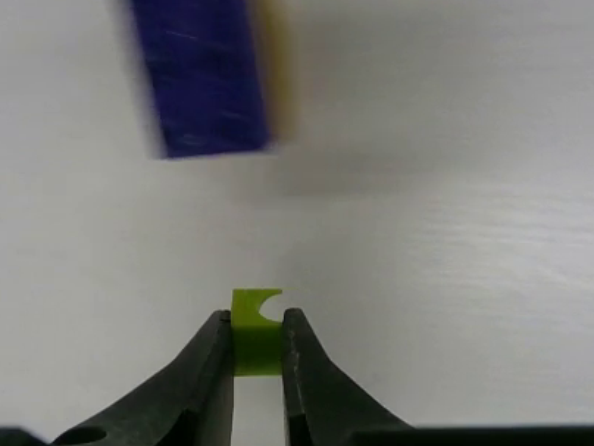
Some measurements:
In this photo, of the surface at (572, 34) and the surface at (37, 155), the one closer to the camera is the surface at (572, 34).
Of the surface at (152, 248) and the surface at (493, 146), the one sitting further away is the surface at (152, 248).
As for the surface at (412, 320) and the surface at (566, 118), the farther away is the surface at (412, 320).
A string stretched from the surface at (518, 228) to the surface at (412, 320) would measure 44 mm.
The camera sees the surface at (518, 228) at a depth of 165 mm.
